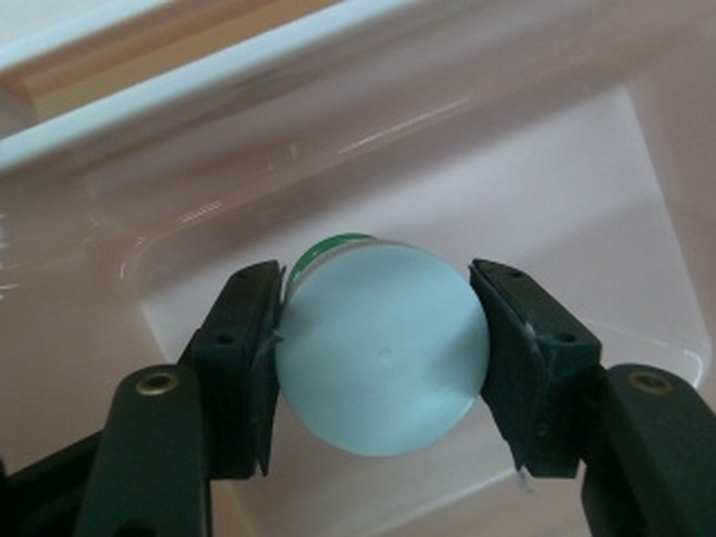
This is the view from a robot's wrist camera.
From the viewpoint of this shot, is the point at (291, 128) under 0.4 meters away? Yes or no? yes
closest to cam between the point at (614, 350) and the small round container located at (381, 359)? the small round container located at (381, 359)
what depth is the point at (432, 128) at 0.183 meters
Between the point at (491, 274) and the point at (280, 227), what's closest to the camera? the point at (491, 274)
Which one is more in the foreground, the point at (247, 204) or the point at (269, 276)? the point at (269, 276)
